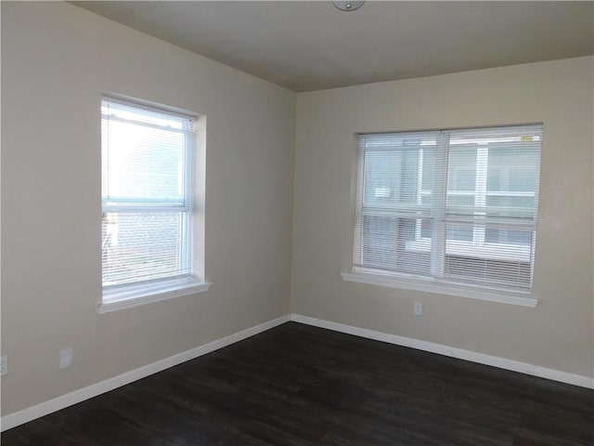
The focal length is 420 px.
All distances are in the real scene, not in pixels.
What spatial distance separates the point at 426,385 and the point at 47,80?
10.6 ft

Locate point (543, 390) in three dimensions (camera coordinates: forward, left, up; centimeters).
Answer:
(312, -182, -124)

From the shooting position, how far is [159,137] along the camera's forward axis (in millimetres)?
3271

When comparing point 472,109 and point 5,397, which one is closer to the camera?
point 5,397

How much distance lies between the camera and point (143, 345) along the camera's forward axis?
3.14 metres

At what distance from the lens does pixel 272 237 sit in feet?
14.4

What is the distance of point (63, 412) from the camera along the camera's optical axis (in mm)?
2604

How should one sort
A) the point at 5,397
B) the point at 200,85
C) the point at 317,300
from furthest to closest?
the point at 317,300 > the point at 200,85 > the point at 5,397

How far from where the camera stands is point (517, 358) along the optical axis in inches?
137

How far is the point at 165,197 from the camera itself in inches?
133

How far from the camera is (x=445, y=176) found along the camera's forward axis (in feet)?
12.5

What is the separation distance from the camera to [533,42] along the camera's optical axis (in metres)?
2.90

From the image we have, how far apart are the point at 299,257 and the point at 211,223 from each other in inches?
51.4

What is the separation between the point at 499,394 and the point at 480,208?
1.49 metres

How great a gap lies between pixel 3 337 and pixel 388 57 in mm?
3178

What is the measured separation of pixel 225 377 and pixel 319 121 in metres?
2.66

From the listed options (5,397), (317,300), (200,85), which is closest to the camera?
(5,397)

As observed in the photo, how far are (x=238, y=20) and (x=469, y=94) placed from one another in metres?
2.06

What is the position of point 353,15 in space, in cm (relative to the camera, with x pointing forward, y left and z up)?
(255, -34, 125)

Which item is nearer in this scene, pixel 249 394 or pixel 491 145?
pixel 249 394

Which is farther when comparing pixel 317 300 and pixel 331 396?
pixel 317 300

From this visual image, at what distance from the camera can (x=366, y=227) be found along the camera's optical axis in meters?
4.31

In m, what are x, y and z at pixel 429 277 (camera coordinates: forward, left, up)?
(3.95, -1.23, -0.51)
